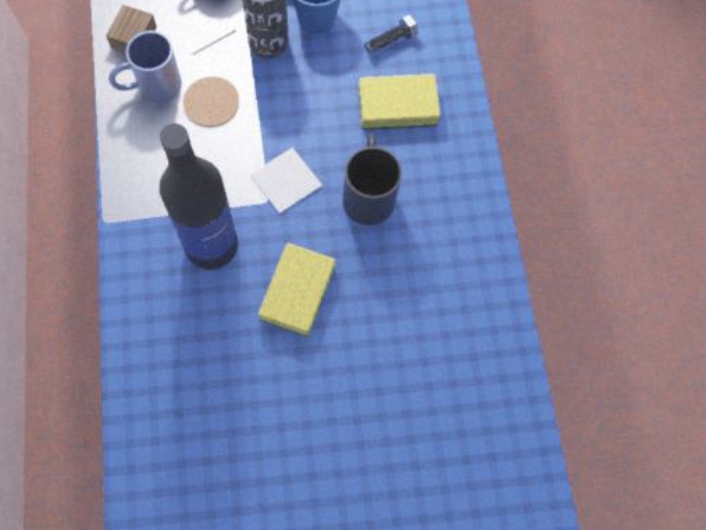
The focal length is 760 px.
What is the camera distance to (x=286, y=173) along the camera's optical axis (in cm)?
109.7

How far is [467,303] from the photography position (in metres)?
1.046

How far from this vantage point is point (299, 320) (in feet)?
3.274

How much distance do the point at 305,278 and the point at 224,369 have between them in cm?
16.2

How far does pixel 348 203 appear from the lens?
1049 millimetres

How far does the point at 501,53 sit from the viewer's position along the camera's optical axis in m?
1.996

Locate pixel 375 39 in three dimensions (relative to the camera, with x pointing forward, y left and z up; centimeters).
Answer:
(115.8, -3.3, 33.8)

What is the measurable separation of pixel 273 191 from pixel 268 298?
17.0 cm

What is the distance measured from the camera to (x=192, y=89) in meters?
1.137

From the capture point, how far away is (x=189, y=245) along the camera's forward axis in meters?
0.968

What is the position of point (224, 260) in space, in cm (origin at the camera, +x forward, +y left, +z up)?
(103.2, 17.6, 0.6)

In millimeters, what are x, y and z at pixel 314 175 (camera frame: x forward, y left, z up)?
(1098, 56, 128)

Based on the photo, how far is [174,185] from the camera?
84.2cm

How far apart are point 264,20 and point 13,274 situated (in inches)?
36.46

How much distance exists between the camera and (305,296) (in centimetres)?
101.0

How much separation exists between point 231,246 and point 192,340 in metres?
0.136
